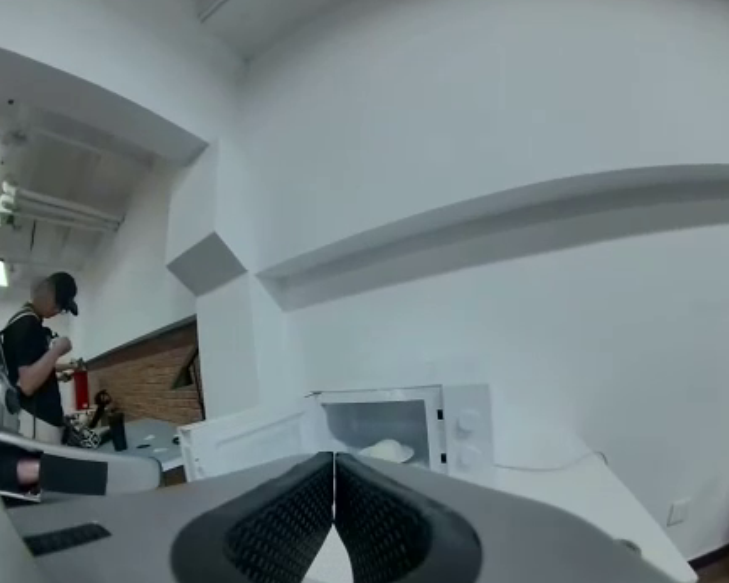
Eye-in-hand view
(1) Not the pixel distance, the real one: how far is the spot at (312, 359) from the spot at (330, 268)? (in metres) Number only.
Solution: 0.376
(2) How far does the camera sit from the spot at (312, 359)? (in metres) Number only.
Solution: 0.984
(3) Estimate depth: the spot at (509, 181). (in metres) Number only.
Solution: 0.643
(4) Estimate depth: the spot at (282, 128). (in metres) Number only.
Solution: 1.035
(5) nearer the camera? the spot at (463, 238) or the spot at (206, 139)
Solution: spot at (463, 238)
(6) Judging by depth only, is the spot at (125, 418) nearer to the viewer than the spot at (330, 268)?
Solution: no
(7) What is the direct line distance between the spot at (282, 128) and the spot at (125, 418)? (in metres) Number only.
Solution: 3.032
